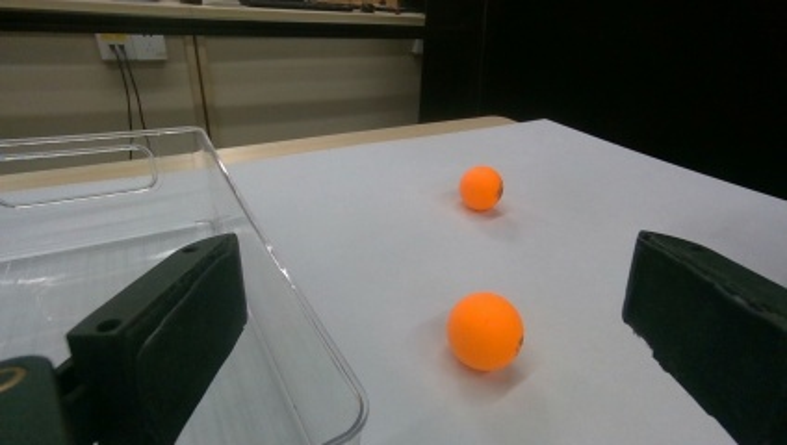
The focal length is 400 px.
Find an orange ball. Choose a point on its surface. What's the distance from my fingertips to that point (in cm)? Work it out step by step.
Where the fingertips would meet: at (427, 249), depth ≈ 11.4 cm
Orange ball: at (485, 319), depth ≈ 20.0 cm
Forward = object depth − fingertip depth = 20.0 − 11.4 = 8.6 cm
Right of the fingertips ≈ 3.6 cm
Down from the fingertips ≈ 4.1 cm
Straight-line distance = √(forward² + right² + down²) = √(8.6² + 3.6² + 4.1²) = 10.2 cm
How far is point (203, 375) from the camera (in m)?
0.071
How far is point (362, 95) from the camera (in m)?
1.725
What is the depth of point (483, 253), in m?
0.316
